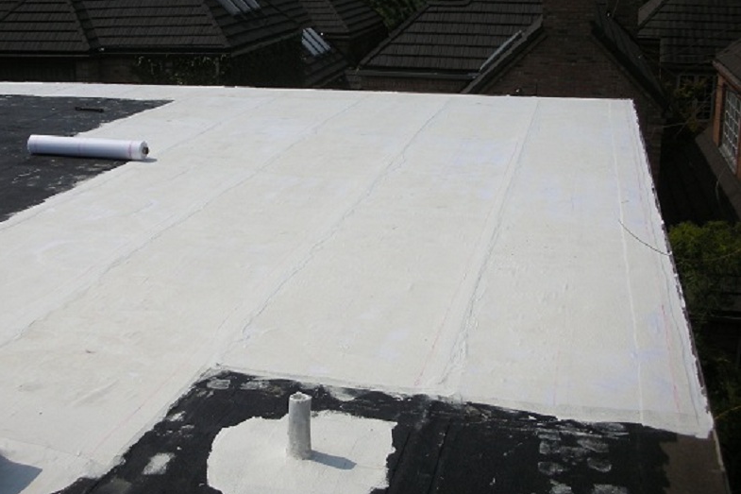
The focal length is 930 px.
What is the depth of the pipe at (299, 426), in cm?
303.3
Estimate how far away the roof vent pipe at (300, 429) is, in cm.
303.3
